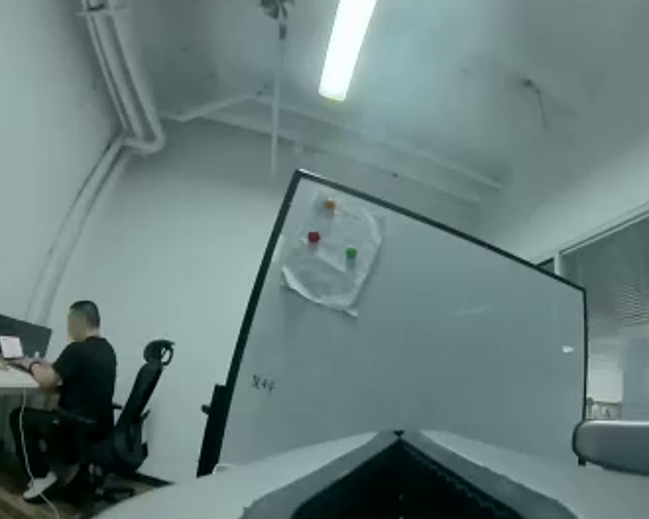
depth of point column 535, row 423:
0.69 meters.
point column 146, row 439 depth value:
2.05 meters.
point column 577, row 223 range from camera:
1.68 meters.
